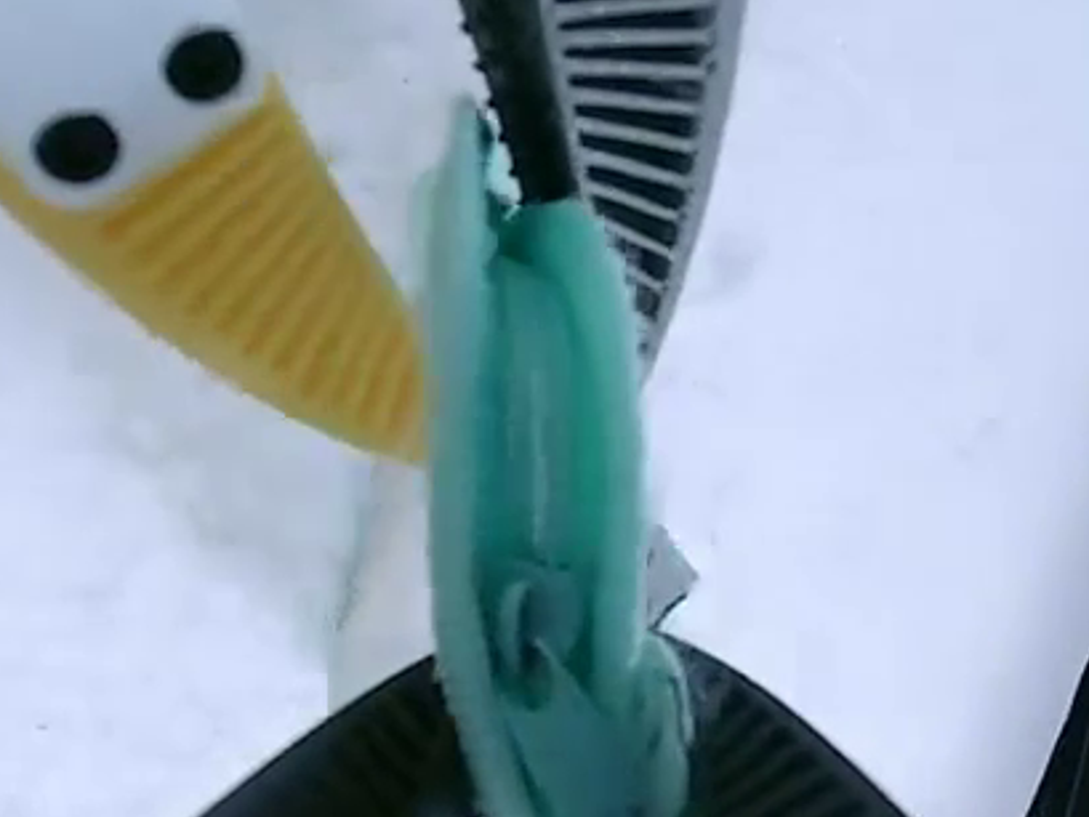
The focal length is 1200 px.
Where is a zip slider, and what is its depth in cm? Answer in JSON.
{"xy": [603, 765], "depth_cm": 12.4}
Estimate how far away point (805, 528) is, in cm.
40.8
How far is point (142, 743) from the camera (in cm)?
30.8
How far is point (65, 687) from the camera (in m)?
0.294
